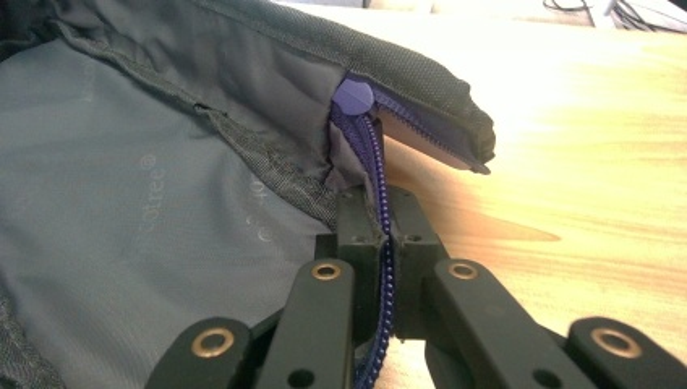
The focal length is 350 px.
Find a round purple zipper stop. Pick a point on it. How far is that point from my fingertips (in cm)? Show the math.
Where the fingertips would meet: pixel (370, 214), depth ≈ 11.2 cm
Round purple zipper stop: pixel (354, 96), depth ≈ 9.9 cm
Forward = object depth - fingertip depth = 9.9 - 11.2 = -1.3 cm
Right of the fingertips ≈ -0.6 cm
Down from the fingertips ≈ -3.4 cm
Total distance = sqrt(forward^2 + right^2 + down^2) = sqrt((-1.3)^2 + (-0.6)^2 + (-3.4)^2) = 3.7 cm
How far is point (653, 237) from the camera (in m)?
0.17
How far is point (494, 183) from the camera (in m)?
0.19
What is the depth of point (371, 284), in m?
0.07
